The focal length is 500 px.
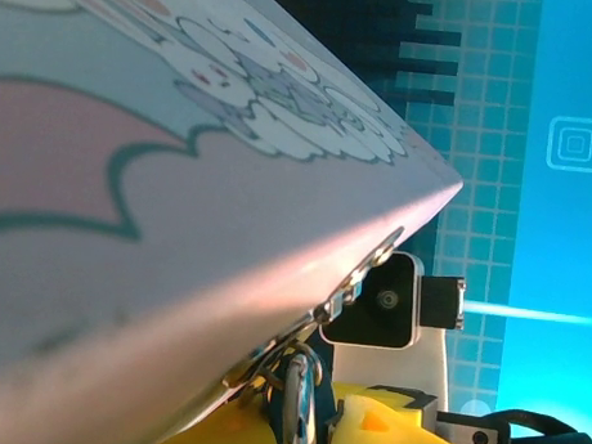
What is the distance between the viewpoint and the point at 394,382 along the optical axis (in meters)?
0.212

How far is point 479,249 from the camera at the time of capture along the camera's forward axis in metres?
0.708

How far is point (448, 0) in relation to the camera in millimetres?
728

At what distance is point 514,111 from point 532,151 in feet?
0.204

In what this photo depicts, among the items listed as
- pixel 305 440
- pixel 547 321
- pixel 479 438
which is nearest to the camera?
pixel 305 440

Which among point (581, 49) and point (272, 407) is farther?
point (581, 49)

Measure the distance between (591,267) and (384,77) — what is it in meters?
0.396

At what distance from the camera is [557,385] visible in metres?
0.687

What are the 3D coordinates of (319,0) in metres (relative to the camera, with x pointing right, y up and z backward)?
(0.035, 0.323, -0.745)

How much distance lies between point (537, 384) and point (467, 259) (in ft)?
0.660

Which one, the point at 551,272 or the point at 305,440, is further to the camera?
the point at 551,272

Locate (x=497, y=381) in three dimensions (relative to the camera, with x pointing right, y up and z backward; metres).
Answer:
(0.286, -0.227, -0.697)

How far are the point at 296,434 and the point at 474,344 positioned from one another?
0.695 m

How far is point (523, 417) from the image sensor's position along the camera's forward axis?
0.258 m

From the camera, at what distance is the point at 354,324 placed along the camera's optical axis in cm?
21.7

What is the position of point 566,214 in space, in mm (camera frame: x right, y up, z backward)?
(381, 11, -698)

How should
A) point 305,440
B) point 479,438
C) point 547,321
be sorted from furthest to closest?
point 547,321, point 479,438, point 305,440

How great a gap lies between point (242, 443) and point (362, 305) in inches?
5.92

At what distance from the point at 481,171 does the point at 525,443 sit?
52.7 centimetres

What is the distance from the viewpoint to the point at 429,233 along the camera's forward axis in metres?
0.717

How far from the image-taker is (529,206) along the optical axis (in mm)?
704

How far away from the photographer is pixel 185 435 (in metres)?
0.074
